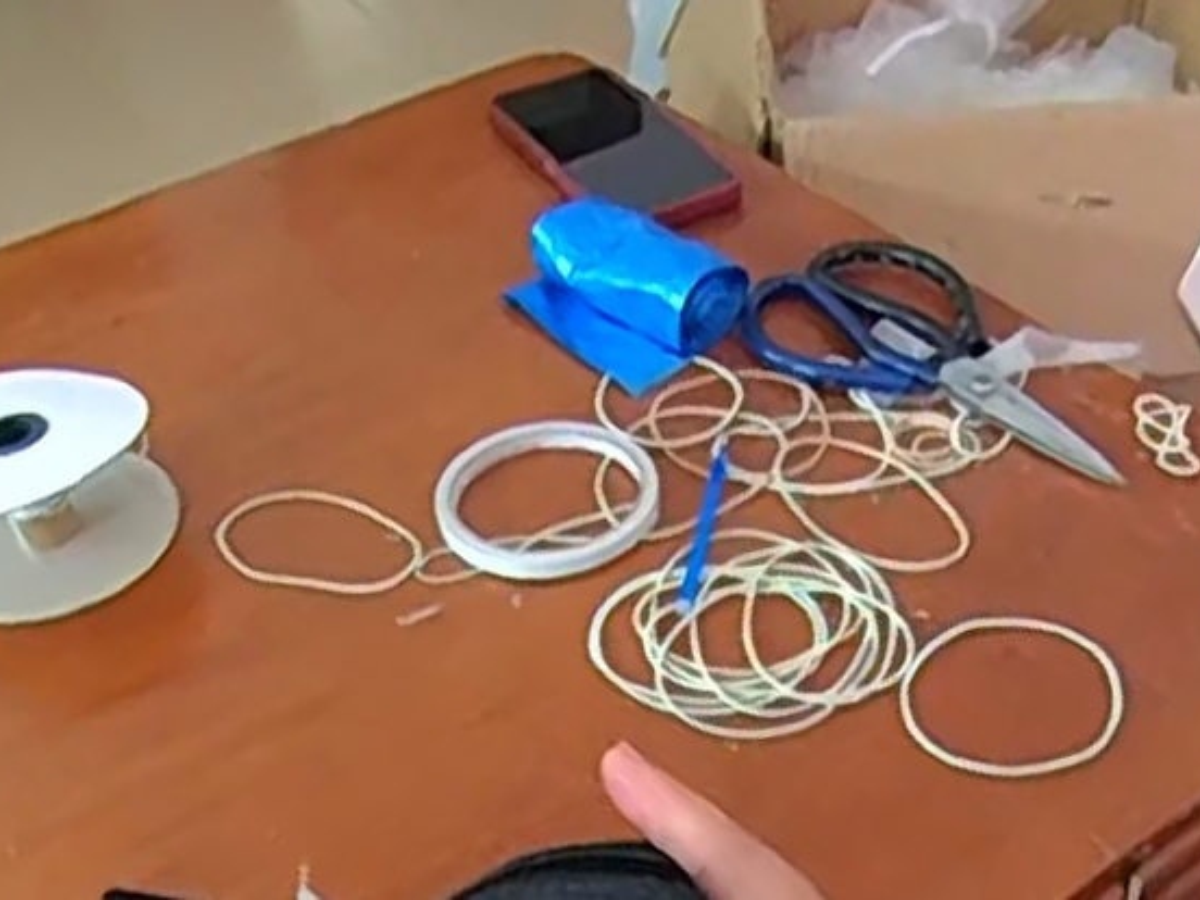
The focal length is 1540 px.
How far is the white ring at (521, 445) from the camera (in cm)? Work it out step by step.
Opposite edges: (432, 501), (660, 501)
Actual size ≈ 9.3 cm
Size in pixels = 660 − 432 = 228 px
Distance = focal length × actual size ÷ size in pixels = 1540 × 9.3 ÷ 228 = 62.8 cm
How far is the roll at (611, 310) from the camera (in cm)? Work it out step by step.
Opposite edges: (531, 223), (714, 346)
Actual size ≈ 10.3 cm
Size in pixels = √((714 − 531)² + (346 − 223)²) = 220 px
Distance = focal length × actual size ÷ size in pixels = 1540 × 10.3 ÷ 220 = 72.1 cm
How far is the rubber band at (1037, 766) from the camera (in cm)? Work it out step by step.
Opposite edges: (898, 696), (1125, 696)
Actual size ≈ 7.9 cm
Size in pixels = 1125 − 898 = 227 px
Distance = focal length × actual size ÷ size in pixels = 1540 × 7.9 ÷ 227 = 53.6 cm
